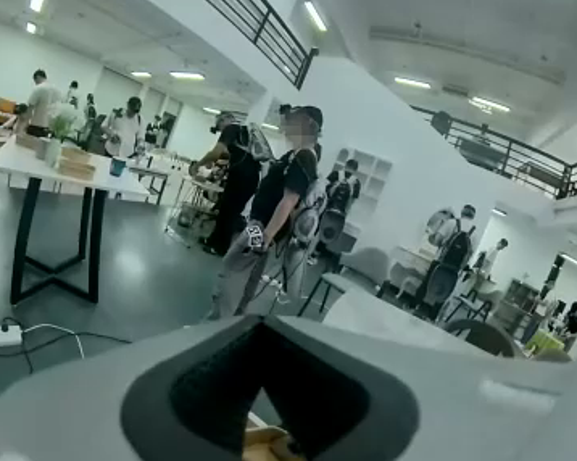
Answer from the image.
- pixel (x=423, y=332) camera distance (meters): 0.855
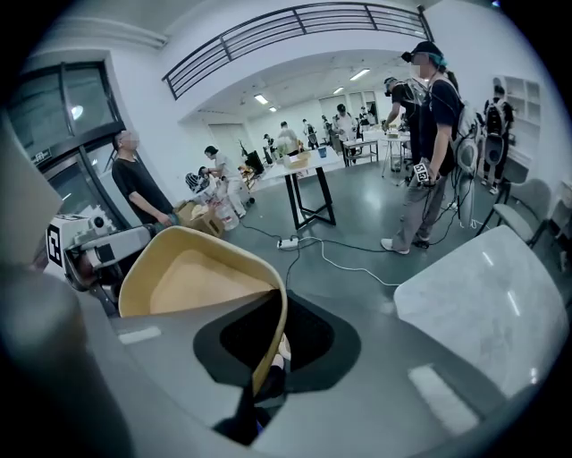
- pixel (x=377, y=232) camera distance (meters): 1.152
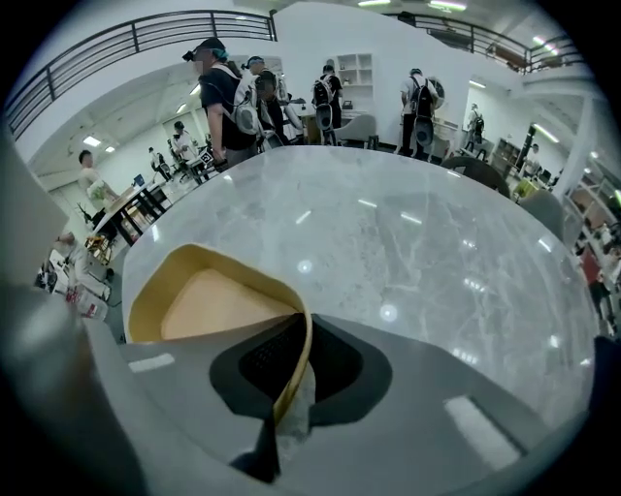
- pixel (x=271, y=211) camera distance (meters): 0.224
